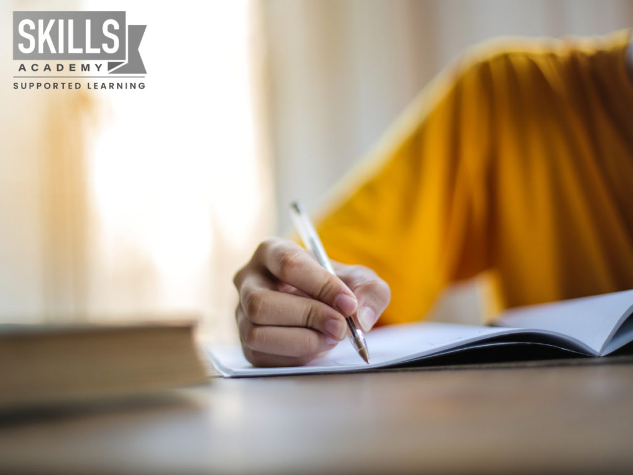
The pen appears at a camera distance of 44.9 centimetres.
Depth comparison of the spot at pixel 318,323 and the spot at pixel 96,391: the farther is the spot at pixel 318,323.
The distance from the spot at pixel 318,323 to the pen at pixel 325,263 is 5.1 centimetres.
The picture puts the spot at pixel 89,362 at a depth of 31.5 centimetres.
